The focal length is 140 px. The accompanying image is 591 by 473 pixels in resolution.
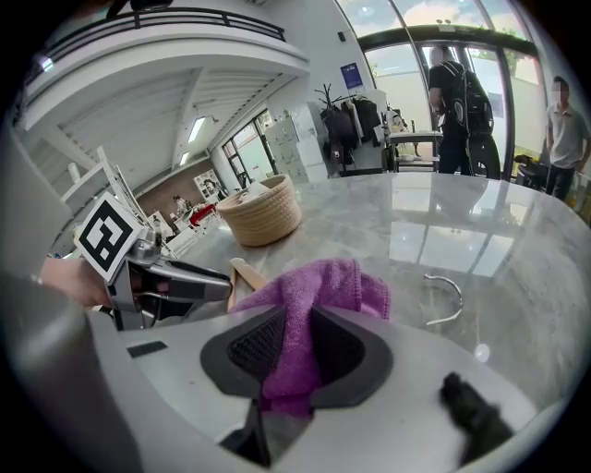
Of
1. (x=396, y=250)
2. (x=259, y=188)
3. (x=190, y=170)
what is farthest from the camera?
(x=190, y=170)

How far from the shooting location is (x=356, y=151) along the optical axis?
236.5 centimetres

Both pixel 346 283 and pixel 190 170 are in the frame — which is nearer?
pixel 346 283

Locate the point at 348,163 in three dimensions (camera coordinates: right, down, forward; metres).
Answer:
(0.840, -1.216, 2.111)

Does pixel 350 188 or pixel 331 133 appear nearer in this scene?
pixel 350 188

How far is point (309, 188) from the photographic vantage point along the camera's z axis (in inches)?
18.81

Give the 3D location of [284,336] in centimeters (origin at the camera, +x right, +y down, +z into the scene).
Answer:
(-1.0, 7.8, 9.5)

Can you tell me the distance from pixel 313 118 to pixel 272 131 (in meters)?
1.050

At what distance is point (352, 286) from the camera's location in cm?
11.2

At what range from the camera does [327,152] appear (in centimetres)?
250.4

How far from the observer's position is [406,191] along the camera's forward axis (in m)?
0.263

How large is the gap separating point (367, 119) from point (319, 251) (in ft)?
9.084

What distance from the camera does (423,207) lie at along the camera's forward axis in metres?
0.204

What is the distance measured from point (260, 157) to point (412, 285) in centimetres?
504.7

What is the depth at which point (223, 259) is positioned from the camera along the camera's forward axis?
11.11 inches

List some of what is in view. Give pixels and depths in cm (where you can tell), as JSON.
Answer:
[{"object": "bent metal hook", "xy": [460, 296]}, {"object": "purple cloth", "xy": [323, 282], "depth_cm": 11.6}]

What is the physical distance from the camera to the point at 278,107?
260.0 centimetres

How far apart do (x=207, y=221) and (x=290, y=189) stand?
3.967 metres
